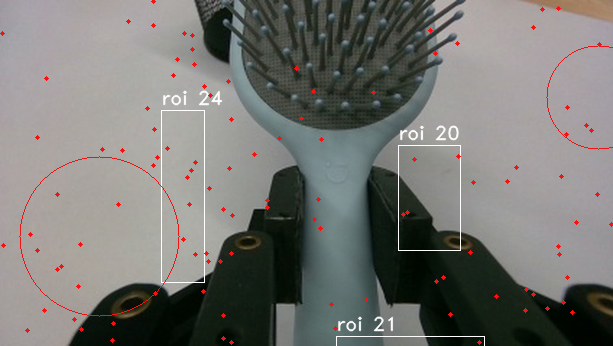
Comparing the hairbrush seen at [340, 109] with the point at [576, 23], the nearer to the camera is the hairbrush seen at [340, 109].
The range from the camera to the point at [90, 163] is 18.8 cm.
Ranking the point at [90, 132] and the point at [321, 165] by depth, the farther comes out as the point at [90, 132].
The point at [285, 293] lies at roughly 7.6 cm from the camera.
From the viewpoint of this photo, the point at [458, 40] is 25.9 cm away.
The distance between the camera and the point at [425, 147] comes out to 19.6 cm.
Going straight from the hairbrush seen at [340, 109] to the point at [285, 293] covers 5.3 cm.
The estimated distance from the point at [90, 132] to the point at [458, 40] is 28.5 cm.
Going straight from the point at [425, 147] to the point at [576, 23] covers 21.0 cm.
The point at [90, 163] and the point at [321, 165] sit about 16.6 cm from each other.
